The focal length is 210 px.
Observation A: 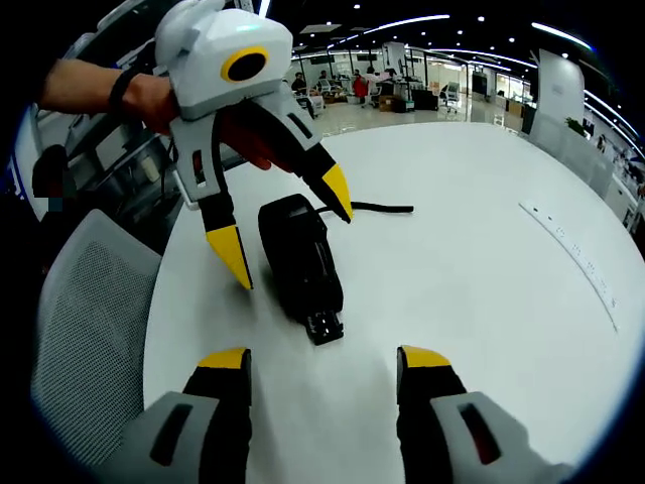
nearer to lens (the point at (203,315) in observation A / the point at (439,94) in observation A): The point at (203,315) in observation A
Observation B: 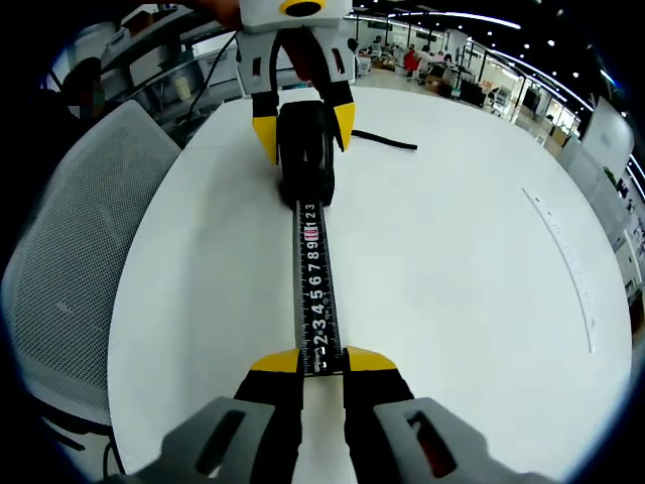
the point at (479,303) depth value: 14.2 cm
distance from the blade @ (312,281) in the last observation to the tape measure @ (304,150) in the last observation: 10.5 cm
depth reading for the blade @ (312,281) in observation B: 14.0 cm
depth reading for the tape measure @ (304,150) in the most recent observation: 16.2 cm
